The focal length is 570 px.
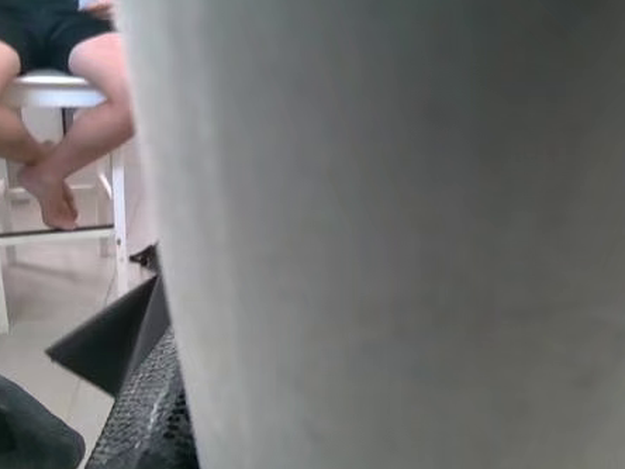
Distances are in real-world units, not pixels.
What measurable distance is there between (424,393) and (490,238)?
1.7cm

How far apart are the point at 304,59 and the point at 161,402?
0.148 feet

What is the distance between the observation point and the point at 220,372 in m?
0.06

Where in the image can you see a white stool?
(27, 90)

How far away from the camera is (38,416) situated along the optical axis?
0.568 feet

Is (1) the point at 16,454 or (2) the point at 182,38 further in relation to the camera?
(1) the point at 16,454

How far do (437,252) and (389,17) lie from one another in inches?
0.79

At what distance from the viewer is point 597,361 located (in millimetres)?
54

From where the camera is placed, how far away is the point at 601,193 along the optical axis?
4.7 centimetres

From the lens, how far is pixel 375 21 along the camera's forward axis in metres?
0.04

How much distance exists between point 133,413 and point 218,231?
2.8cm

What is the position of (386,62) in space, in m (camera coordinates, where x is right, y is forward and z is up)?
(0.006, 0.043, 0.013)

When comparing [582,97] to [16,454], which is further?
[16,454]

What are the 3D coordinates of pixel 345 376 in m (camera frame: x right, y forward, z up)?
(0.003, 0.056, -0.014)

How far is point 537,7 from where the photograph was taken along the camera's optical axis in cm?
4.1

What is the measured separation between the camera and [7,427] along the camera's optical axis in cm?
17.0

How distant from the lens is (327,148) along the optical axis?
0.05 metres
